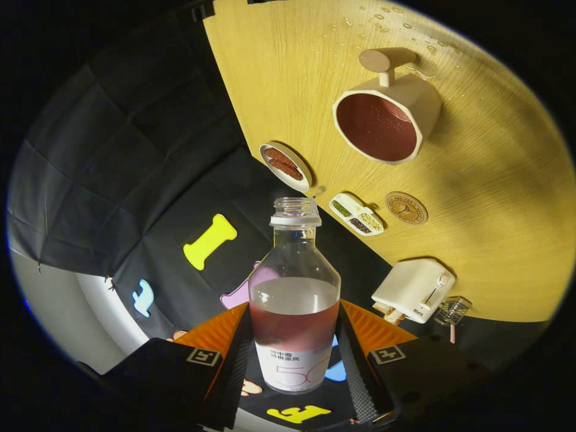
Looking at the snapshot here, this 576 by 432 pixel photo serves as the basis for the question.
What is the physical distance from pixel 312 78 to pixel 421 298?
528mm

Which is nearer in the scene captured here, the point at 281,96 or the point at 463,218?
the point at 463,218

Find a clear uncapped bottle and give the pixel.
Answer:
(294,300)

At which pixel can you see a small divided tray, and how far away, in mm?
[357, 214], 496 mm

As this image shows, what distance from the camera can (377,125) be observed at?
0.157 meters

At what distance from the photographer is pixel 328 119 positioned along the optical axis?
1.047 feet

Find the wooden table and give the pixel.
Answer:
(497,240)

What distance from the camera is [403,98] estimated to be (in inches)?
3.45

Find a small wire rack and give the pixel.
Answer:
(453, 311)

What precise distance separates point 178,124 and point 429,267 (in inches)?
44.52

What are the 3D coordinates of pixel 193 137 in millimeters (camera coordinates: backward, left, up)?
(-859, 488, 462)

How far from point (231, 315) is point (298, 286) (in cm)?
5.5

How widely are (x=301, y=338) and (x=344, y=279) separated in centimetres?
66.4

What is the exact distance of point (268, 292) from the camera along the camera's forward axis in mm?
107

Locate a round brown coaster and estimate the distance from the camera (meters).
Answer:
(407, 207), 0.334 meters

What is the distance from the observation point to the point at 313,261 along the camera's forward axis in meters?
0.115

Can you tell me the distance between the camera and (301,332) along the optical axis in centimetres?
9.7

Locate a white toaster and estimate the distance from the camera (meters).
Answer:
(414, 289), 0.337 meters

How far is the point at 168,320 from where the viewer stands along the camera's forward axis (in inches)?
30.52

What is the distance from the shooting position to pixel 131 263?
3.116 feet

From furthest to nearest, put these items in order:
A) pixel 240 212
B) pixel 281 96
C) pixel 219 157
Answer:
pixel 219 157
pixel 240 212
pixel 281 96

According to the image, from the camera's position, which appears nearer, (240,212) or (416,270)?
(416,270)

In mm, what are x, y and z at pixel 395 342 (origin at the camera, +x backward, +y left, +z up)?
(-72, -56, -76)
